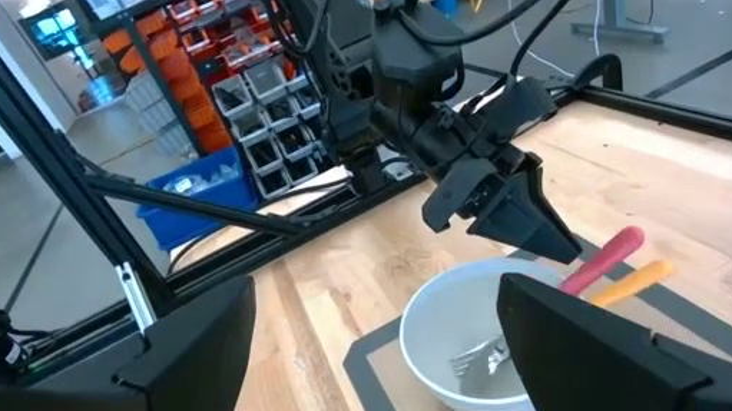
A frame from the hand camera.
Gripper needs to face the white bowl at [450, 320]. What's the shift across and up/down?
Right 10.1 centimetres / down 19.0 centimetres
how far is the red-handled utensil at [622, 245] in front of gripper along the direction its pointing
21.1 centimetres
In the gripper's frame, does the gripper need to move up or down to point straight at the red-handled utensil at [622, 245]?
Down
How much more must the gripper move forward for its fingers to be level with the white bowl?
27.5 centimetres
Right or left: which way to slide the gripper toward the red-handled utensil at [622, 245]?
Right
